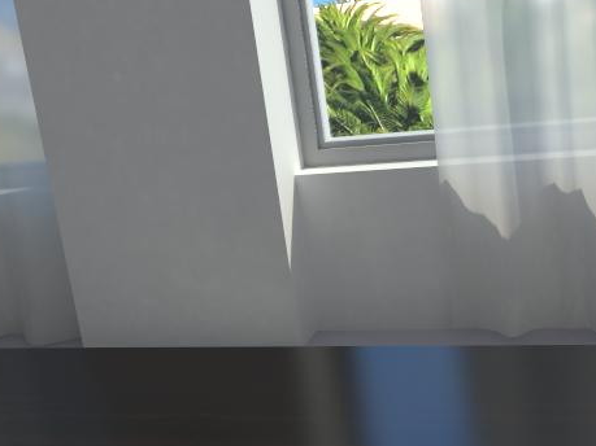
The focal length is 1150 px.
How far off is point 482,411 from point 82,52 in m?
2.70

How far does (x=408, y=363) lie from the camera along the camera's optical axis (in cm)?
101

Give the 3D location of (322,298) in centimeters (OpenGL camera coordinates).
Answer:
(7, -23, -354)

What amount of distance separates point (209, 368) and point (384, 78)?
8.02ft

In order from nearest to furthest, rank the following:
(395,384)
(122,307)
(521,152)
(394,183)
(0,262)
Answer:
(395,384)
(521,152)
(394,183)
(122,307)
(0,262)

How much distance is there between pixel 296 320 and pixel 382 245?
0.34 metres

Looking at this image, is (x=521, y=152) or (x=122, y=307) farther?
(x=122, y=307)

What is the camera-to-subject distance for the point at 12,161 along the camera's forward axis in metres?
3.62

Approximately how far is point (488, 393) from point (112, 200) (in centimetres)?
269

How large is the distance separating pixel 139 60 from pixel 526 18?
1.10 metres

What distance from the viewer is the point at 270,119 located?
3.29m

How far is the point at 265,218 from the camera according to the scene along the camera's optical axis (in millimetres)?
3358

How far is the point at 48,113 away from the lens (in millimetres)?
3488

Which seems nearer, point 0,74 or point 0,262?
point 0,74

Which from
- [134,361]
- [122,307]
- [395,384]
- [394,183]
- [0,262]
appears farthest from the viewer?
[0,262]

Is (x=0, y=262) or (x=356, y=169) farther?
(x=0, y=262)

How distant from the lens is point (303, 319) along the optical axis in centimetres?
347

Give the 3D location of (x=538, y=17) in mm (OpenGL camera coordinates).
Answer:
(629, 540, -3058)

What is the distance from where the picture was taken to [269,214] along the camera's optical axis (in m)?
3.35

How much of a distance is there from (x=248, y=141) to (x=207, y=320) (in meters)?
0.59

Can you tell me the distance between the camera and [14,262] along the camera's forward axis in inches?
149

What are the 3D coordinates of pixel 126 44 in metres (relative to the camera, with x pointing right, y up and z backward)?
(-0.50, 0.52, -3.34)

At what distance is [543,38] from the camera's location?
307 centimetres
